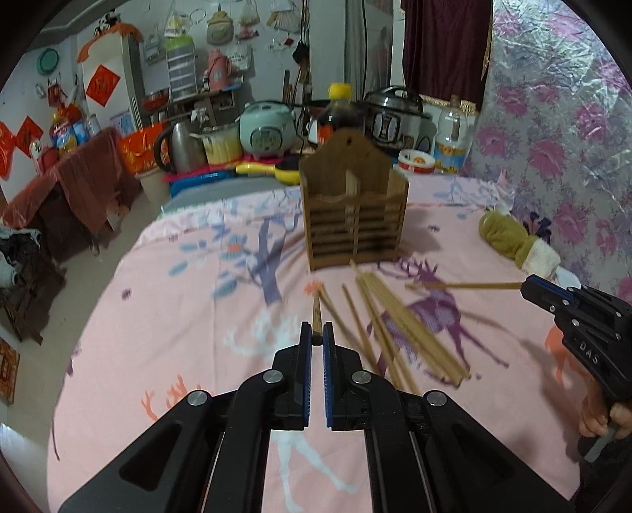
Measured from the camera, the closer of the tablecloth at x=178, y=315 and the surface at x=246, y=115 is the tablecloth at x=178, y=315.
The distance between the lens and the surface at x=253, y=106 is 29.4 inches.
Straight-line distance, the surface at x=460, y=278 to the tablecloth at x=178, y=315: 16.8 inches.
Looking through the camera, the surface at x=255, y=266 is about 14.5 inches away.
The estimated depth of the surface at x=457, y=295 from the camera is 12.3 inches.
The surface at x=463, y=219 is farther from the camera than the surface at x=294, y=426 by 16.2 inches.
The estimated depth of the surface at x=460, y=278 from the camera is 13.2 inches.
